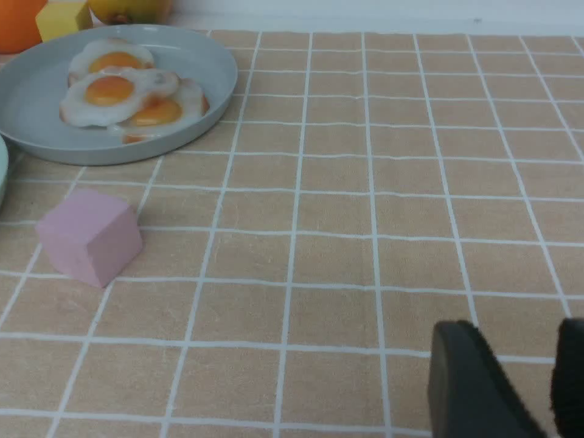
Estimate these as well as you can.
Query: What's the camera-distance offset of the point at 182,182 beyond the point at 418,294? In centimetres, please.
Result: 7.0 centimeters
Query: How far back from the lens is the point at 583,351? In centimetres, please.
Result: 10.1 centimeters
Query: What's the distance from my viewpoint to the point at 121,56? In centimetres, please.
Result: 46.5 centimeters
